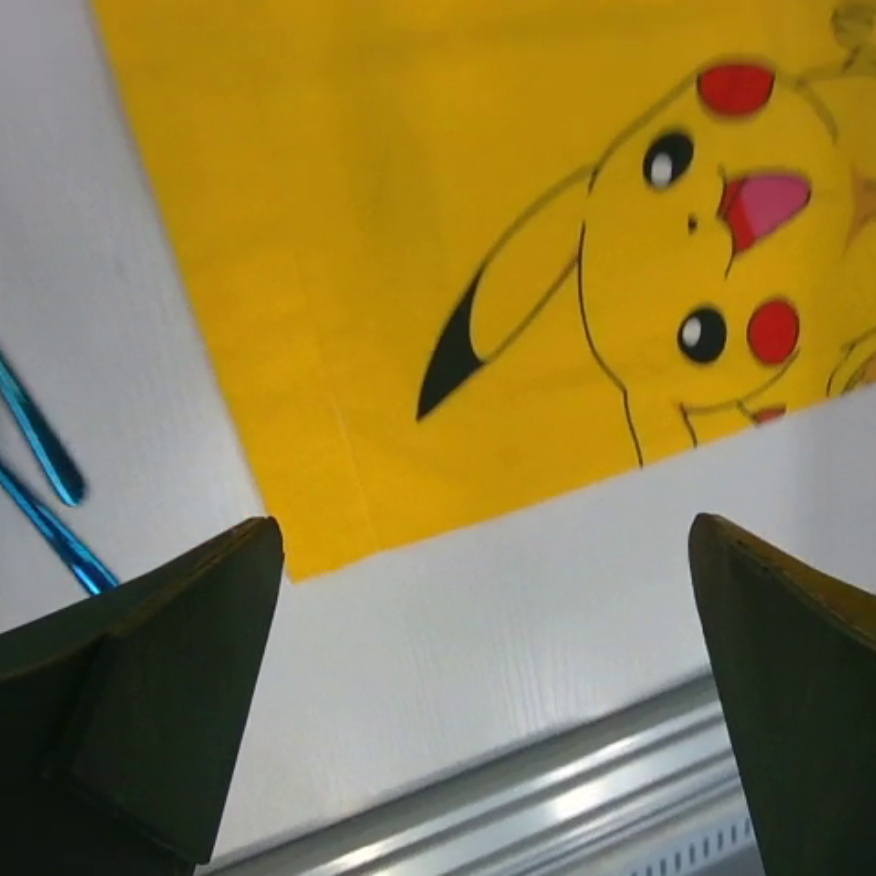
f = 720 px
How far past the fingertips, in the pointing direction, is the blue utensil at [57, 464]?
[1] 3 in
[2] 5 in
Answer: 1
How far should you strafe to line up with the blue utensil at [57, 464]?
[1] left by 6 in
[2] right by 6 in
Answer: 1
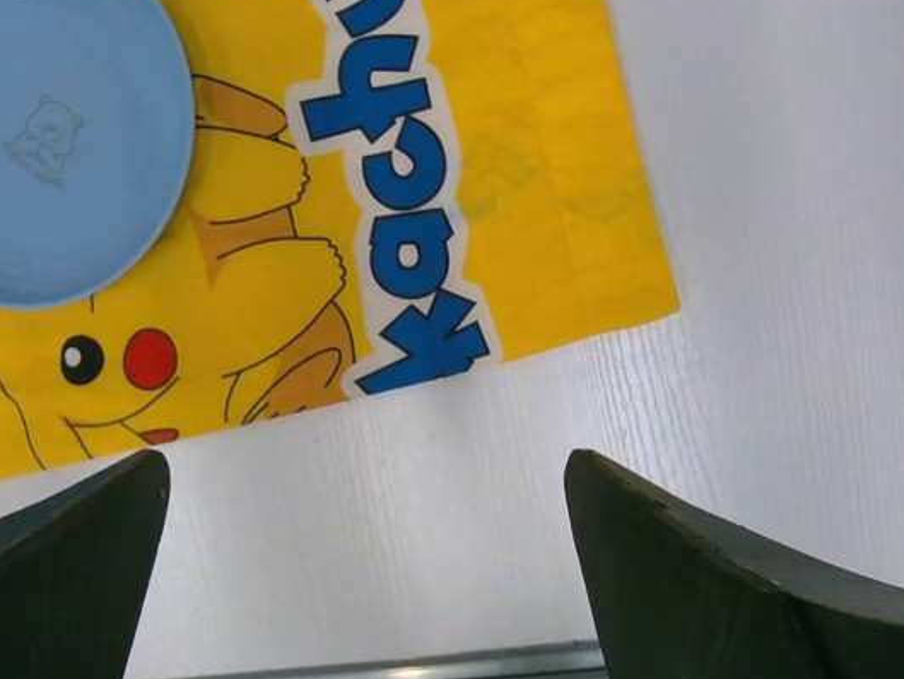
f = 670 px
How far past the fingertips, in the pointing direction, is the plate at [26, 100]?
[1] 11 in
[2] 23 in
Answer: 1
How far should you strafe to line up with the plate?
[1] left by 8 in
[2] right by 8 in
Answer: 1
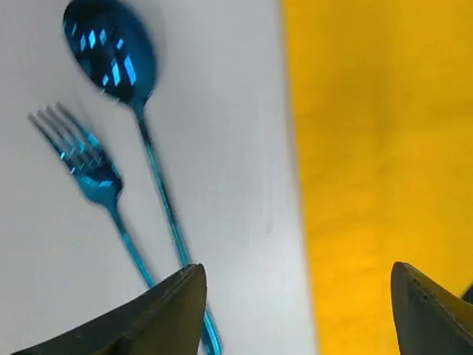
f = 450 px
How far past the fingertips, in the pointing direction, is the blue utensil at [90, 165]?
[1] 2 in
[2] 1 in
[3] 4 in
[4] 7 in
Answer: 3
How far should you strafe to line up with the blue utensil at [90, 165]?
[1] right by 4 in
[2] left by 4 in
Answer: 2
